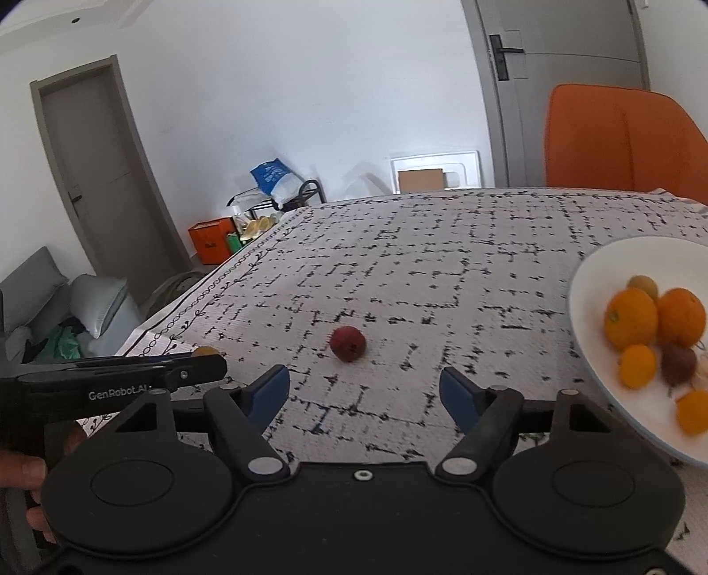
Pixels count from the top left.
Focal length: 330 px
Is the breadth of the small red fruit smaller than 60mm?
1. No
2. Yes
2
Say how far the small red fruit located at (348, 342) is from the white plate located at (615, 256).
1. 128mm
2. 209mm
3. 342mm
2
